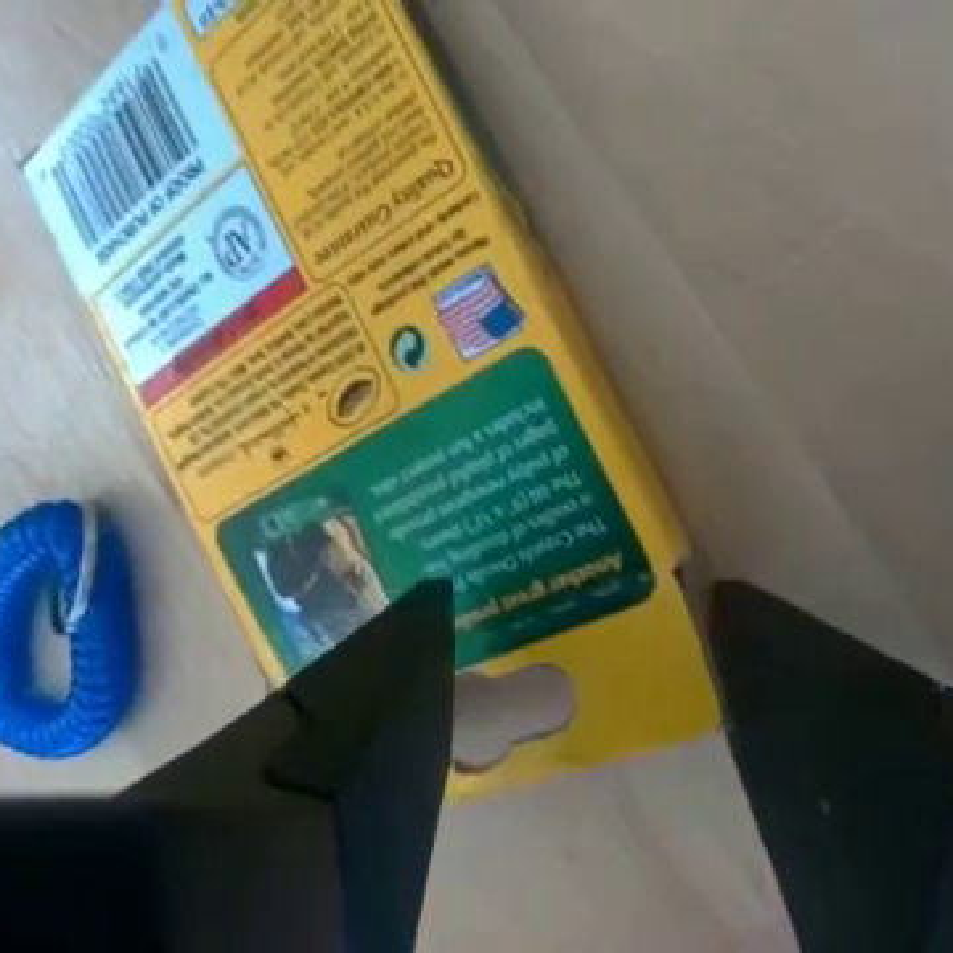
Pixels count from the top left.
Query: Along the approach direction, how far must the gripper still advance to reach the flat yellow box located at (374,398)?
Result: Approximately 0.8 centimetres
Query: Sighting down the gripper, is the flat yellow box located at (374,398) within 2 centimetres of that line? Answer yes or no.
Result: No
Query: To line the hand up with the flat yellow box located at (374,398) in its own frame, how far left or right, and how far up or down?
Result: Left: 2.8 centimetres / up: 2.7 centimetres
